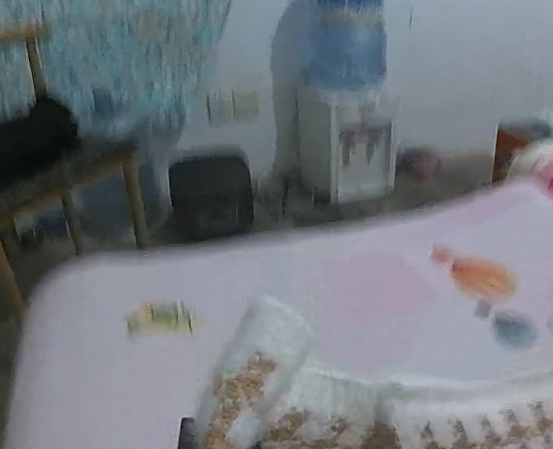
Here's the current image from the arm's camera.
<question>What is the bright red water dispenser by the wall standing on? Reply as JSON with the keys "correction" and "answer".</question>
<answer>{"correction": "The water dispenser is white, not bright red.", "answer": "the floor"}</answer>
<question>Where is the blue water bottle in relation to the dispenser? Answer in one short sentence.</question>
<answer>The blue bottle is on top of the dispenser.</answer>
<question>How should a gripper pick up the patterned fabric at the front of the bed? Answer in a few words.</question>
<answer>Pinch a raised fold and lift gently.</answer>
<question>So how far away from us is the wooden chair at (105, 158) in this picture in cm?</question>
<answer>96 cm</answer>
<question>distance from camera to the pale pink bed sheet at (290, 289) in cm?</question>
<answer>43 cm</answer>
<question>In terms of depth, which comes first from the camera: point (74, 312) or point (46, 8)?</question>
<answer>Point (74, 312)</answer>
